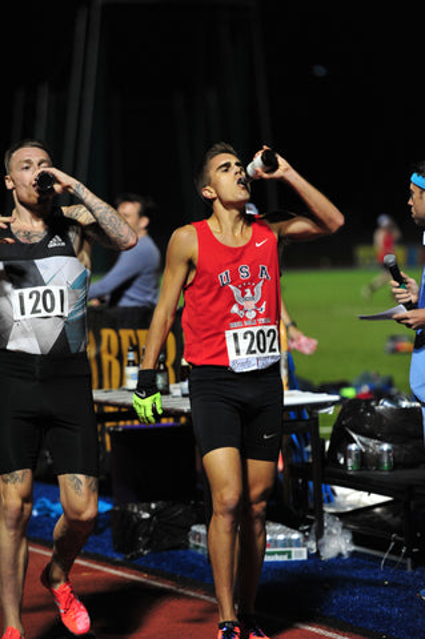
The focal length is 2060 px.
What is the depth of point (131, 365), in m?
15.28
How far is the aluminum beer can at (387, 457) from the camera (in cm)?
1328.9
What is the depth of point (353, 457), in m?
13.40
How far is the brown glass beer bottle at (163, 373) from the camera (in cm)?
1464.8
